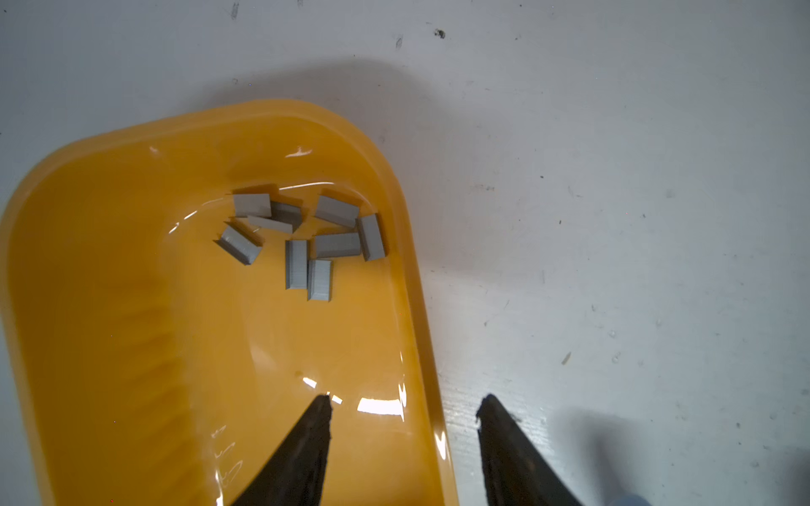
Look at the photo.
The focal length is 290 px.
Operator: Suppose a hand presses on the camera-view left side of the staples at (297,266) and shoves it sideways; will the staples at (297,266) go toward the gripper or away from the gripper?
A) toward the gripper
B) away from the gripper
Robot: A) toward the gripper
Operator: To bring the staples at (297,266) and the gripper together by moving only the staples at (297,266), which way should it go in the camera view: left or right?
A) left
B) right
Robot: B) right
